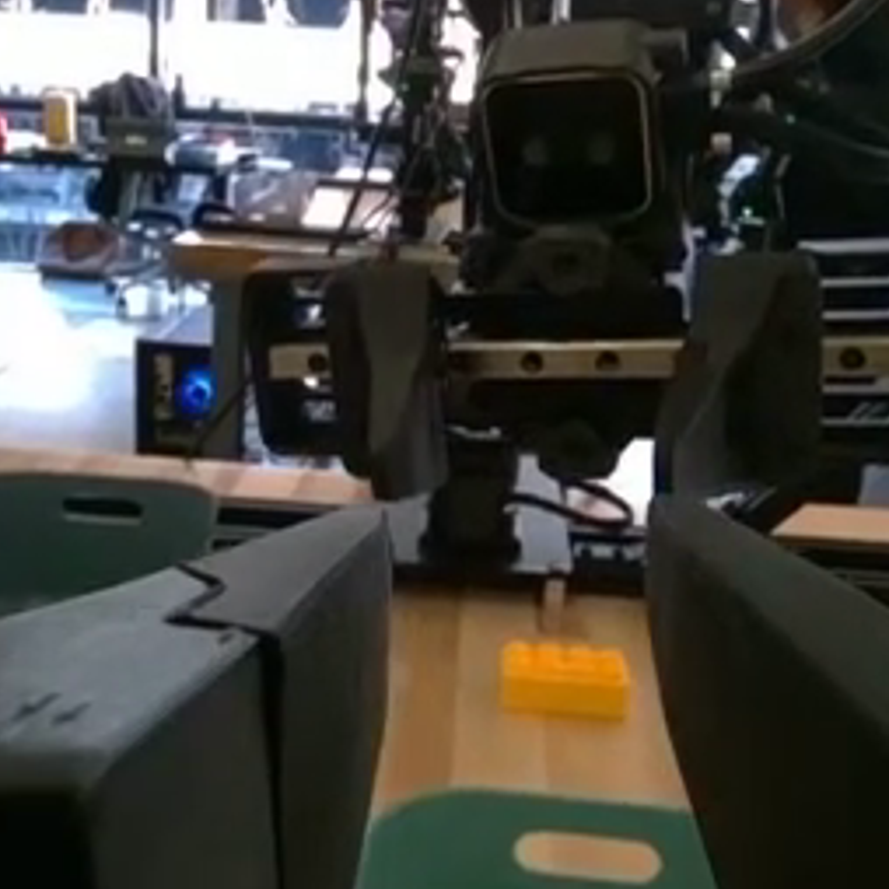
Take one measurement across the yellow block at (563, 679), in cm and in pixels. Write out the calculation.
Physical size: about 6.5 cm
Edges: (503, 674), (629, 685)
Size in the image = sqrt((629 - 503)^2 + (685 - 674)^2) = 126 px
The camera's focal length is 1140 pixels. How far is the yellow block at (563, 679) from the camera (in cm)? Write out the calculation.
Depth = focal length * physical size / size in the image = 1140 * 6.5 / 126 = 58.8 cm
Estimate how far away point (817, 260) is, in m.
0.277
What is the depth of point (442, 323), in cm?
30.7
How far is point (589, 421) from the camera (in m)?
0.318
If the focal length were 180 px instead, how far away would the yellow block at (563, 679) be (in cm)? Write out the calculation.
Depth = focal length * physical size / size in the image = 180 * 6.5 / 126 = 9.3 cm
